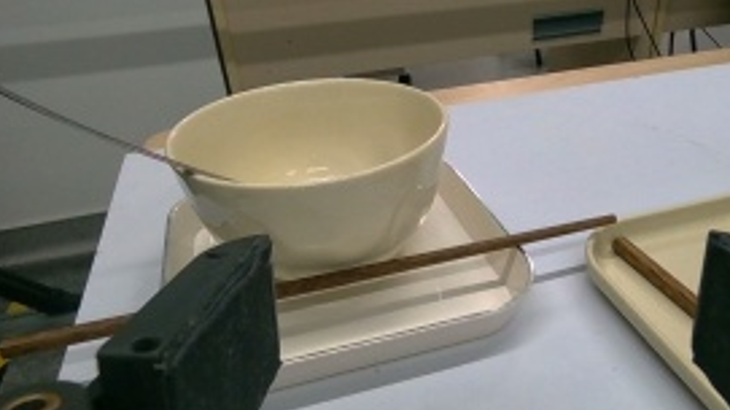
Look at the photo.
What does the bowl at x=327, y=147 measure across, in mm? It's about 100 mm across.
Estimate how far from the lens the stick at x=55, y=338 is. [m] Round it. That's 0.21 m.
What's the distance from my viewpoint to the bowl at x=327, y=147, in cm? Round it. That's 31 cm.
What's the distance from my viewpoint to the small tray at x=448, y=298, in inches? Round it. 10 in or so.
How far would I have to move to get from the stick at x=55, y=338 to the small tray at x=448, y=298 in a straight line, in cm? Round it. Somewhere around 15 cm.
